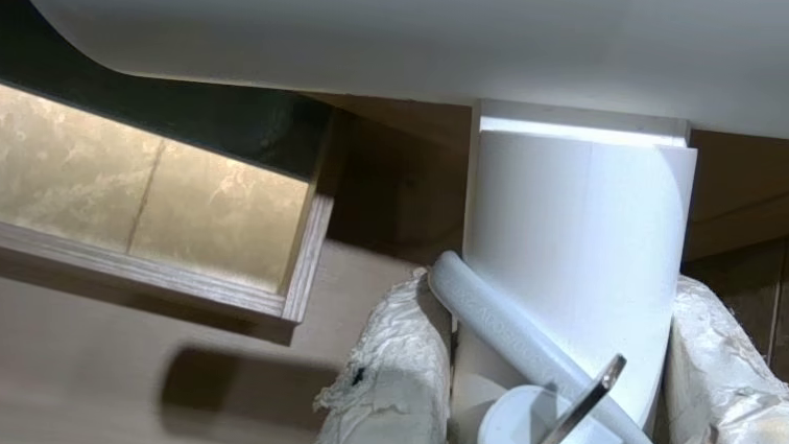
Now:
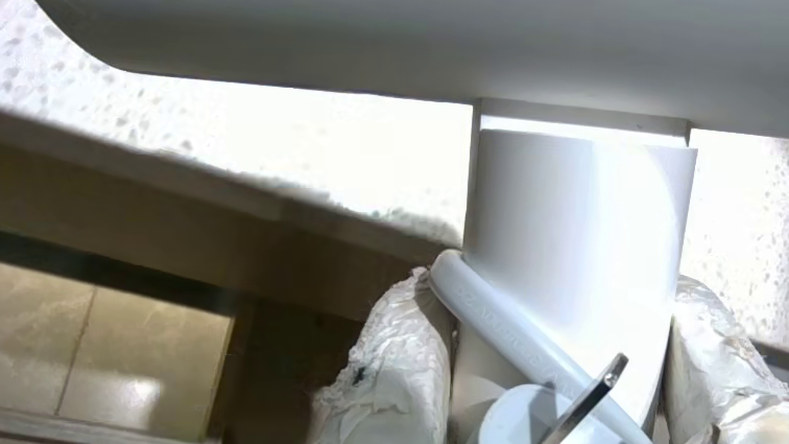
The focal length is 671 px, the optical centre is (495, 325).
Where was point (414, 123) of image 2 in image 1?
out of view
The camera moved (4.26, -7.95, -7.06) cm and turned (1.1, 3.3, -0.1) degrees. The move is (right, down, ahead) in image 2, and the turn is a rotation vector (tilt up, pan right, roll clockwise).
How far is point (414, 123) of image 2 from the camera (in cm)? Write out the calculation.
Same point in image 1: out of view, so can't triangulate
Estimated depth ≈ 30.9 cm
